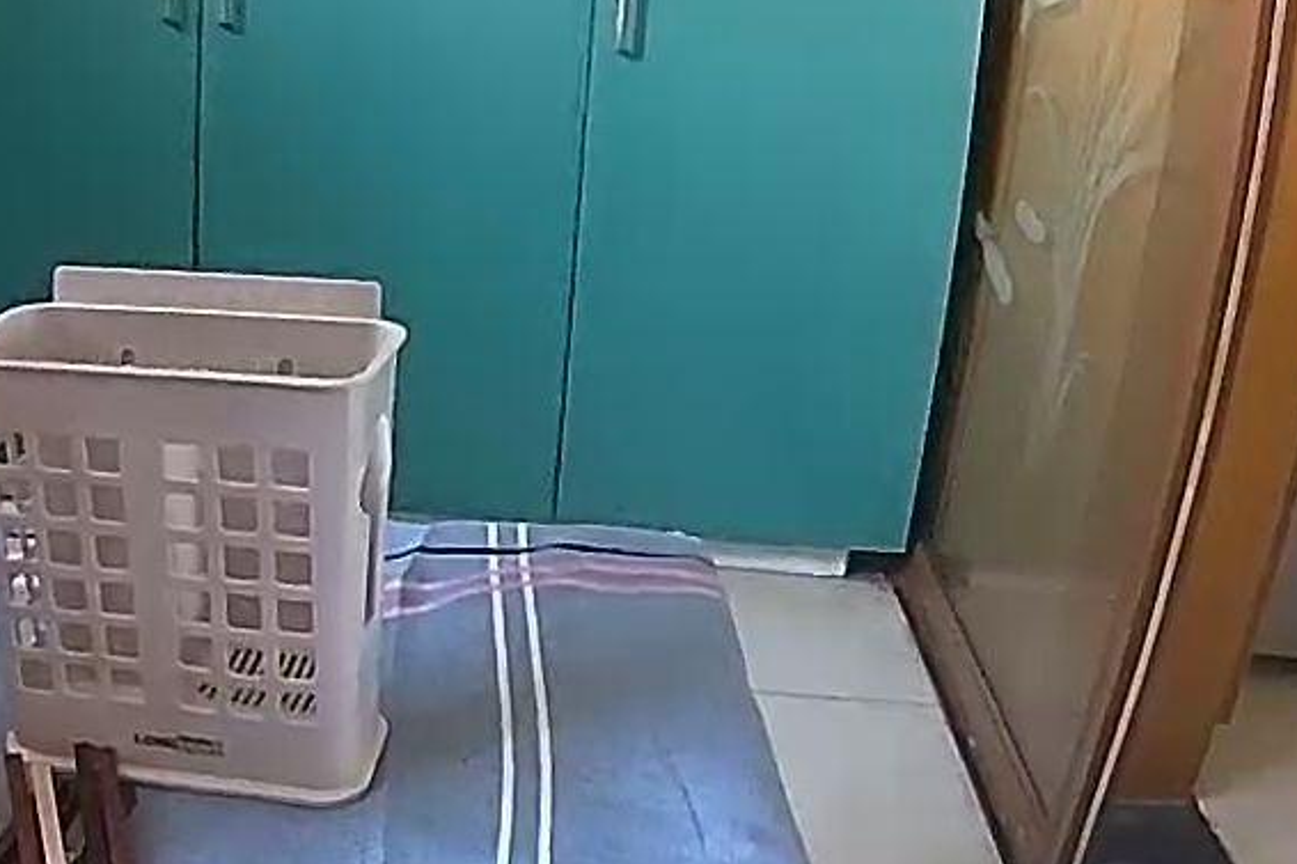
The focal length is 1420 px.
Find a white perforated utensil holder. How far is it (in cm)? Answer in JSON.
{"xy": [170, 441], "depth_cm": 43.0}
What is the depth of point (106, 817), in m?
0.45
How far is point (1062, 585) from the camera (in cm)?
113.1
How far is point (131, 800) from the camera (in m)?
0.47
